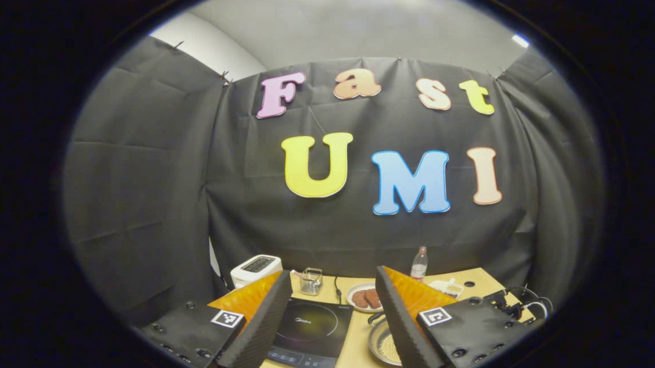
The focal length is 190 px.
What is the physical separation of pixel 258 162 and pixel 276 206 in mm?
296

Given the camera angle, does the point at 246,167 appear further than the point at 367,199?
Yes

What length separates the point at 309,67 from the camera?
40.22 inches

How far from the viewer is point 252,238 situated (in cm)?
92.1

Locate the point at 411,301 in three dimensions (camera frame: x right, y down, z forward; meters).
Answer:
(0.052, 0.082, 0.081)

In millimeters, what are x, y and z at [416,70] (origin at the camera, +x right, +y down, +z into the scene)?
(554, -815, 823)

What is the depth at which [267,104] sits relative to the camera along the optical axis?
3.392 ft

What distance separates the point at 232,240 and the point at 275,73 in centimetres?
136.3

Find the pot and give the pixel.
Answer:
[386,343]

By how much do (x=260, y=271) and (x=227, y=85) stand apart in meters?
1.610

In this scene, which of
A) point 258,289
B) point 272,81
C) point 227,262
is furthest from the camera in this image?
point 272,81

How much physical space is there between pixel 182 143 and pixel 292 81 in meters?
0.833

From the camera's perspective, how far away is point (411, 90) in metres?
0.807

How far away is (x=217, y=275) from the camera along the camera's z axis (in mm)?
784

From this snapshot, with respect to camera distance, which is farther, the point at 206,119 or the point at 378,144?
the point at 206,119

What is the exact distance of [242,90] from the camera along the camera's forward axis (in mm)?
1117

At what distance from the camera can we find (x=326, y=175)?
862 millimetres

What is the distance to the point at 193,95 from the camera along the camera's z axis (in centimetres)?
89.7
